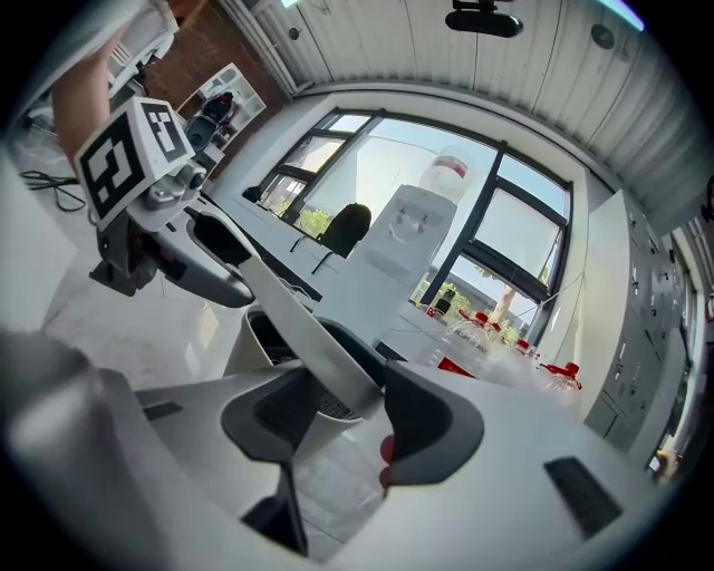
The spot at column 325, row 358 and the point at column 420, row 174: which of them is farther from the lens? The point at column 420, row 174
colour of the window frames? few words Black or dark grey
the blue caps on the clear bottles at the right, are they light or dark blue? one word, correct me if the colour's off Red
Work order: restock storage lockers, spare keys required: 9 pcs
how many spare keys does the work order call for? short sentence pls The work order calls for 9 pcs of spare keys.
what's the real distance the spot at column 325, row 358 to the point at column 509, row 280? 1.57 metres
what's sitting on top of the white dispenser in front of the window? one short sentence A large clear water bottle is on top of the dispenser.
